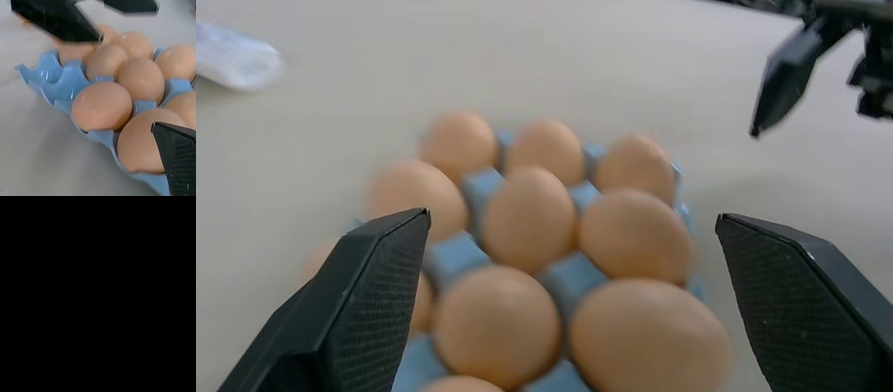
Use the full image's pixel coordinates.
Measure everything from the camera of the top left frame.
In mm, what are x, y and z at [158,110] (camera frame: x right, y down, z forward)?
(44, 9, 179)

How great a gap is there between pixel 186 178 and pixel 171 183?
0.47 inches

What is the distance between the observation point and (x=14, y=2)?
18.4cm

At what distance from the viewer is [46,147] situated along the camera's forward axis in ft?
0.68

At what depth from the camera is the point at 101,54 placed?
215 mm

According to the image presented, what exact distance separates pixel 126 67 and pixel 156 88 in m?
0.03

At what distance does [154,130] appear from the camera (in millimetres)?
107

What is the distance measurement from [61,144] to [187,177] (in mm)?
147

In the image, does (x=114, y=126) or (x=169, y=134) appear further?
(x=114, y=126)

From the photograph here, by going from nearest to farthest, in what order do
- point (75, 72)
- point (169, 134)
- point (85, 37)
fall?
point (169, 134)
point (85, 37)
point (75, 72)

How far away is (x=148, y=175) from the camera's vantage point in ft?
0.50

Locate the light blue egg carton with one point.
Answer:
(54, 83)

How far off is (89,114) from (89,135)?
0.061 ft

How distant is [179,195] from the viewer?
0.276 feet

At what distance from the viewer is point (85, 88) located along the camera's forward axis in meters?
0.21

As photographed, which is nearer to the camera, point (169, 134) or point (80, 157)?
point (169, 134)

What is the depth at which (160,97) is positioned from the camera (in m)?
0.22

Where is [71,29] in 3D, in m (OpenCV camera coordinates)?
(-0.020, -0.051, 0.174)
